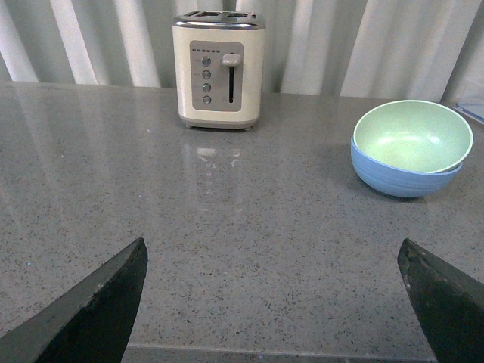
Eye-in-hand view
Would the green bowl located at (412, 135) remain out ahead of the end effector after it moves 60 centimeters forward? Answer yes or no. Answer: no
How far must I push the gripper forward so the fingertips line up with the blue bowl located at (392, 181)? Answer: 22.8 centimeters
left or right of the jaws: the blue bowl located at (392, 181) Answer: right
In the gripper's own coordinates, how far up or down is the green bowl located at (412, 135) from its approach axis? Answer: 8.1 centimeters down
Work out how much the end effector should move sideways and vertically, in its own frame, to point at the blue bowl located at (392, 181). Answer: 16.7 centimeters right, 10.1 centimeters down
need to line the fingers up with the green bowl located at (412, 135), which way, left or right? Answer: right
